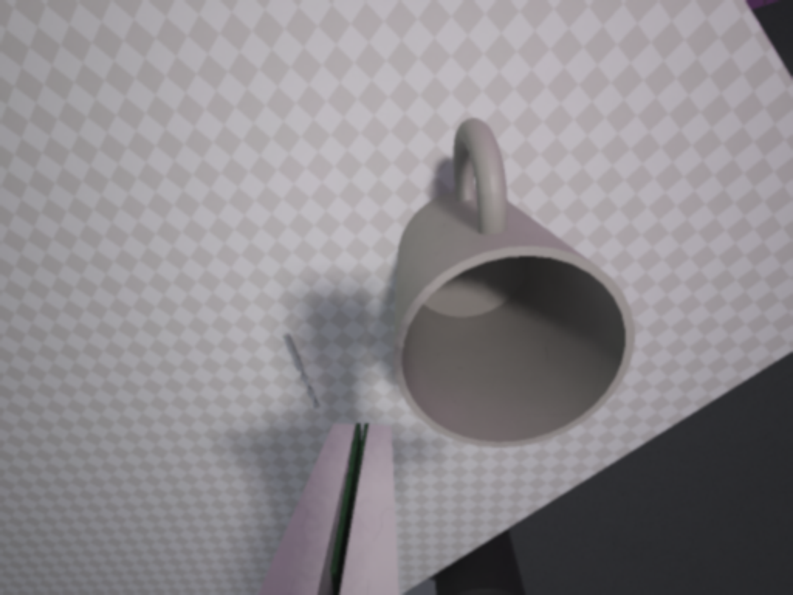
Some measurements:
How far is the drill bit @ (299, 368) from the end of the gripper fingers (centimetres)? 18.5 centimetres
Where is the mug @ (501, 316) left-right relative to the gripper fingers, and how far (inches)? 2.6 inches to the right
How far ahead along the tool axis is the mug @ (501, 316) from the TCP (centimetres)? 13.9 centimetres
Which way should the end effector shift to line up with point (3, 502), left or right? left
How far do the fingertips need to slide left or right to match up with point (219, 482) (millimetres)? 148 millimetres to the left
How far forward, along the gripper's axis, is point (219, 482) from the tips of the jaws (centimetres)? 14.9 centimetres
